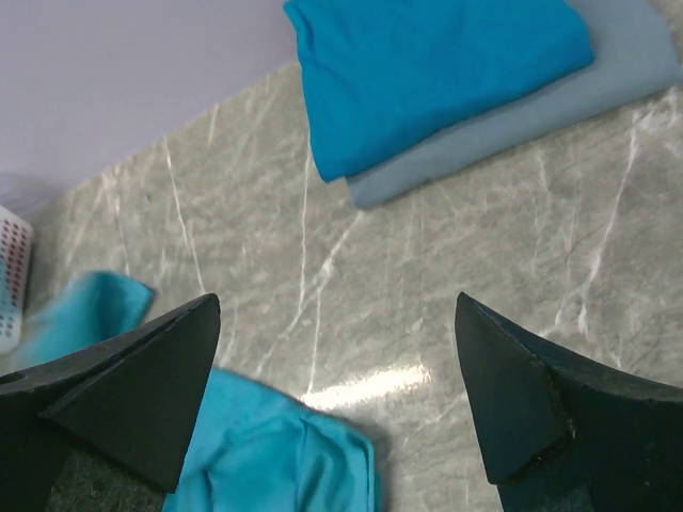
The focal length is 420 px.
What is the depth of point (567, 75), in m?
0.311
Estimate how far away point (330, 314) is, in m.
0.385
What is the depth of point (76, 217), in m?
0.605
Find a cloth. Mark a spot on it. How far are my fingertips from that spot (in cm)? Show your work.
Where the fingertips would meet: pixel (334, 305), depth ≈ 14.9 cm
Cloth: pixel (397, 69), depth ≈ 34.3 cm
Forward = object depth - fingertip depth = 34.3 - 14.9 = 19.4 cm
Right of the fingertips ≈ 4.4 cm
Down from the fingertips ≈ -16.9 cm
Distance = √(forward² + right² + down²) = √(19.4² + 4.4² + (-16.9)²) = 26.1 cm
